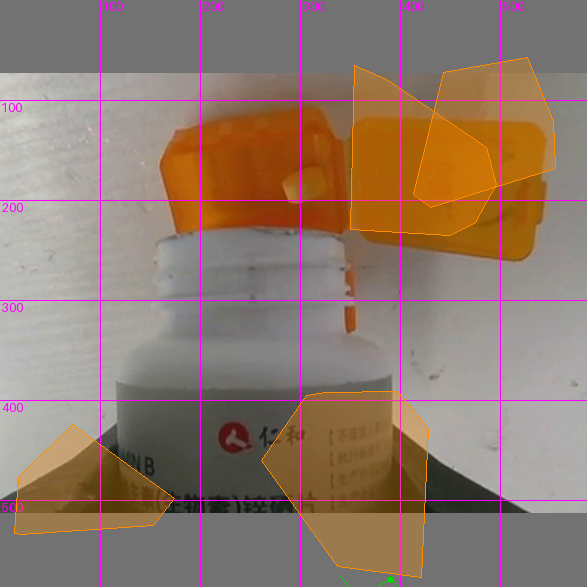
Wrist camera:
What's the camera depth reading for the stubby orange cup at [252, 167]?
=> 0.130 m.
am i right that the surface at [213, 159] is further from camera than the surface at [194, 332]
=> Yes.
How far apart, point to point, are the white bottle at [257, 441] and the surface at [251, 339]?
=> 0.016 m.
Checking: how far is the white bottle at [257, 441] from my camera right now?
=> 0.089 m.
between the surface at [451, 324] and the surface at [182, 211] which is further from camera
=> The surface at [451, 324].
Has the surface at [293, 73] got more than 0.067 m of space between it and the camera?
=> Yes.
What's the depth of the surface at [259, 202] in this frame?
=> 0.131 m.
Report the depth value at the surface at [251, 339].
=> 0.095 m.
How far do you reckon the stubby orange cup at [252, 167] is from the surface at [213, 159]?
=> 0.008 m.
